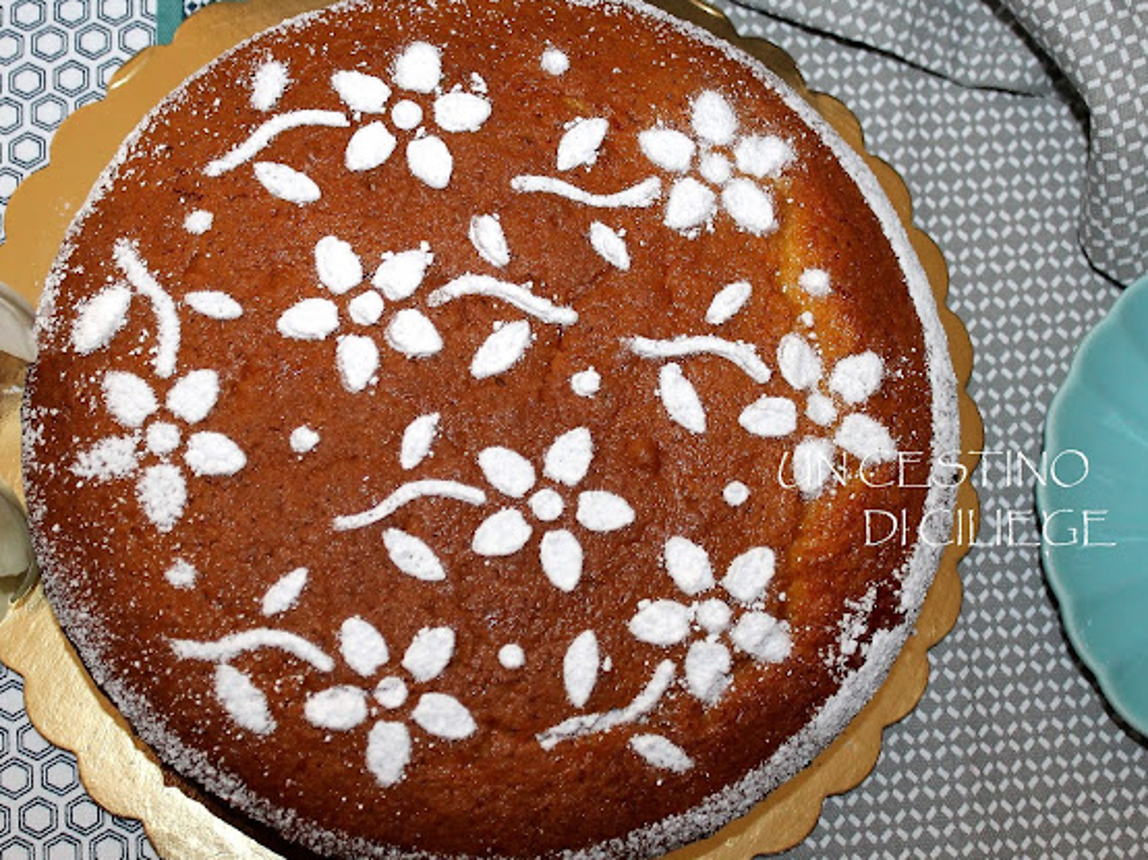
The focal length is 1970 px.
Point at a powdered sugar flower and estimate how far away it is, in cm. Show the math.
Location: (160, 442)
Opposite edges: (92, 479), (218, 388)
Span in pixels = √((218 - 92)² + (479 - 388)²) = 155 px
Actual span ≈ 4.0 cm
Distance from the camera = focal length · actual span / span in pixels = 1970 · 4.0 / 155 = 50.8 cm
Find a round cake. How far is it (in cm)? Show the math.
Location: (490, 436)
Opposite edges: (25, 436), (954, 427)
Span in pixels = √((954 - 25)² + (436 - 427)²) = 929 px
Actual span ≈ 24.2 cm
Distance from the camera = focal length · actual span / span in pixels = 1970 · 24.2 / 929 = 51.3 cm
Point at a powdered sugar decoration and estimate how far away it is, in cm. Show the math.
Location: (369, 131)
Opposite edges: (208, 164), (488, 100)
Span in pixels = √((488 - 208)² + (164 - 100)²) = 287 px
Actual span ≈ 7.6 cm
Distance from the camera = focal length · actual span / span in pixels = 1970 · 7.6 / 287 = 52.2 cm
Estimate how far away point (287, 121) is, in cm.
52.0
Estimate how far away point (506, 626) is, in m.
0.504
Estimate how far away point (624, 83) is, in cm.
53.0
